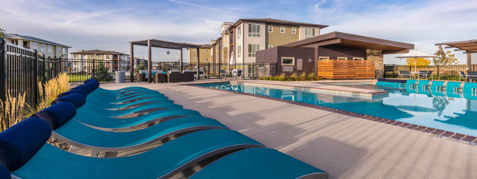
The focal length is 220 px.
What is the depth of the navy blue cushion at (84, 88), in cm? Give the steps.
Endpoints: (72, 87), (91, 91)
True size: about 34.7 cm
Size in pixels = sqrt((91 - 72)^2 + (91 - 87)^2) = 19 px
Depth = focal length * true size / size in pixels = 220 * 34.7 / 19 = 401.8 cm
